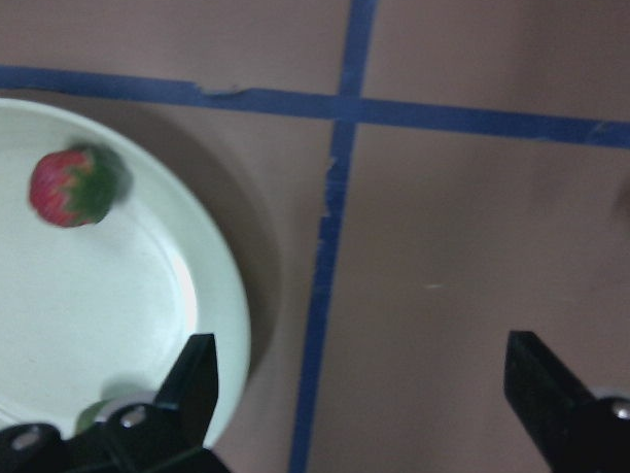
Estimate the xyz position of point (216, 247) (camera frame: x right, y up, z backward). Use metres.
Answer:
(-0.040, -0.005, -0.199)

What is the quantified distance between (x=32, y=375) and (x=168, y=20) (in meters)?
0.185

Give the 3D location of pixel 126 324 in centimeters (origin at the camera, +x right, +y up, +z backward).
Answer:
(-8.9, -4.1, -23.0)

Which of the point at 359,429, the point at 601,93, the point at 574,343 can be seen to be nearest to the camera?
the point at 601,93

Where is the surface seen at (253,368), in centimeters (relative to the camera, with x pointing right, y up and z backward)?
(-3.0, -6.5, -23.9)

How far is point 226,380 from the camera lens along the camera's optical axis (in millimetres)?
219

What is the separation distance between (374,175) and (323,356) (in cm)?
9.1

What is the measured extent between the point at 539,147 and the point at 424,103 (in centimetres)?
5.0

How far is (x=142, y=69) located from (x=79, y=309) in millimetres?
116

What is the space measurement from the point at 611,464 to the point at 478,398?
163mm

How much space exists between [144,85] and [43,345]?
137mm

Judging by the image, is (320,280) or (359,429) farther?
(359,429)

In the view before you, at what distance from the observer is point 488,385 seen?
9.04 inches

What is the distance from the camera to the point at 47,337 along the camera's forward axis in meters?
0.238

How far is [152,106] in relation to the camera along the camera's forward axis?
20.3 cm

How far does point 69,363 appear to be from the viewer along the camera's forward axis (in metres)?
0.241

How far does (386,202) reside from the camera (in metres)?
0.206

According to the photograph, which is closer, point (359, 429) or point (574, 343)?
point (574, 343)

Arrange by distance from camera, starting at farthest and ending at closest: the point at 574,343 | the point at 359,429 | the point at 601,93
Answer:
1. the point at 359,429
2. the point at 574,343
3. the point at 601,93

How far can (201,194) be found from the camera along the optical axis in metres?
0.213

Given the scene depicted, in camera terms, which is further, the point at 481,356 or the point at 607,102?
the point at 481,356

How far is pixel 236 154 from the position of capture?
0.674 feet

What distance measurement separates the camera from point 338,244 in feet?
0.702
